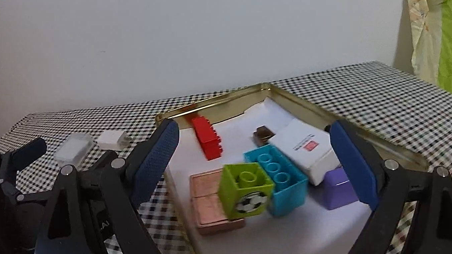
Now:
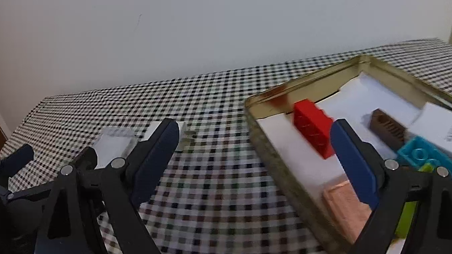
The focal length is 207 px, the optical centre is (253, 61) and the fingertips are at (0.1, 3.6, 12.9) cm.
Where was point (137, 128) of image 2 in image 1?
[96, 137]
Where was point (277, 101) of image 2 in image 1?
[190, 118]
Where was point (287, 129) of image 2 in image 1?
[190, 140]
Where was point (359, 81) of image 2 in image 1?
[263, 105]
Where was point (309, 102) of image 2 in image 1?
[204, 119]
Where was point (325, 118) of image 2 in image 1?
[211, 131]
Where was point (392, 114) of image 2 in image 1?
[273, 130]
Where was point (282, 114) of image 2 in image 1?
[191, 129]
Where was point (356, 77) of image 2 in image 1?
[262, 101]
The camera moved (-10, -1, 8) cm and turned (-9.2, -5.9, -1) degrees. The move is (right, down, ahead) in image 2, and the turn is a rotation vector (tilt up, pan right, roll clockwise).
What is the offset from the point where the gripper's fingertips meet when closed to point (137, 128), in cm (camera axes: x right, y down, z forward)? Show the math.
Match in image 1: (96, 137)
Lens distortion: too large to triangulate
Depth by eye ~ 26.1 cm
Right of the camera ~ -17.2 cm
Down from the camera ~ 10.0 cm
From the fingertips = (right, down, depth) - fingertips = (-17.2, 10.0, 26.1) - (0.1, 3.6, 12.9) = (-17.3, 6.4, 13.2) cm
Between the fingers? no
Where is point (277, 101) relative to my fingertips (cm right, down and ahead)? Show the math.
Match in image 1: (190, 118)
Lens distortion: too large to triangulate
Depth by eye ~ 23.4 cm
Right of the camera = (x - centre x) * depth / focal length = (277 - 253) * 23.4 / 207 = 2.7 cm
Down from the camera = (y - centre y) * depth / focal length = (101 - 61) * 23.4 / 207 = 4.5 cm
From the fingertips = (right, down, depth) - fingertips = (2.7, 4.5, 23.4) - (0.1, 3.6, 12.9) = (2.6, 0.9, 10.5) cm
Between the fingers? no
